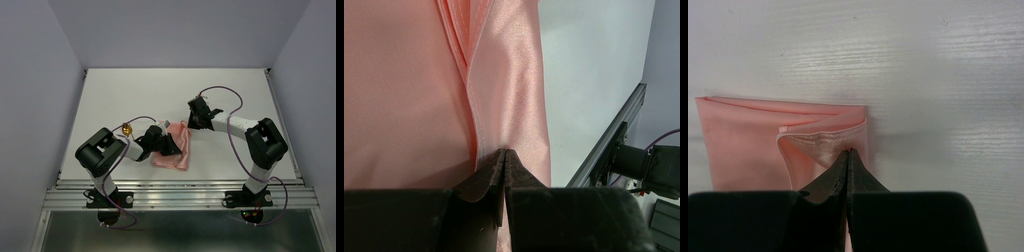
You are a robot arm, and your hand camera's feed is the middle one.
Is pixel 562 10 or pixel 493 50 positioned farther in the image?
pixel 562 10

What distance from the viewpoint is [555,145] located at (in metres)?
0.226

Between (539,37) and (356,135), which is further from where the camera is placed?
(539,37)

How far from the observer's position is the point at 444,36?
0.099 metres

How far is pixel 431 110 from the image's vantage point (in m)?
0.102

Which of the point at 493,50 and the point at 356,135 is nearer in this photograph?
the point at 356,135

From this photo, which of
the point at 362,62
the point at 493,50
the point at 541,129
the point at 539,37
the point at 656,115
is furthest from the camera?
the point at 656,115

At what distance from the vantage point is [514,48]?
0.438 feet

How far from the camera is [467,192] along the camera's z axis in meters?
0.073

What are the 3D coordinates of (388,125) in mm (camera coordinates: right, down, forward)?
(-53, 0, 89)

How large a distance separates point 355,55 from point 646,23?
54.8 centimetres

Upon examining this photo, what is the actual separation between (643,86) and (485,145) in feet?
1.983

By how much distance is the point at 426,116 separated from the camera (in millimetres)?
101

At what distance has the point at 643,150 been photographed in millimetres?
395

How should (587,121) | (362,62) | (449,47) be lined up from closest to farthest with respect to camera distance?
(362,62)
(449,47)
(587,121)

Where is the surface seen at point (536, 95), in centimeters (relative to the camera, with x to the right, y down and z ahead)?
(1.8, -2.2, 15.5)

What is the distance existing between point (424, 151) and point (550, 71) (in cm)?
12.8

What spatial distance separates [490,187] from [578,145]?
9.01 inches

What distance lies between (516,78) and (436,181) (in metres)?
0.081

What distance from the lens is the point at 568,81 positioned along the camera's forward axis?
0.217m

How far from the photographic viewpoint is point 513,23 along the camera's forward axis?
12.8 centimetres

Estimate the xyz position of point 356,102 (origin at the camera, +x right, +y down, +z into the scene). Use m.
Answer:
(-0.059, -0.009, 0.078)

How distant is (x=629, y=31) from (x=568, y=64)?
0.234m
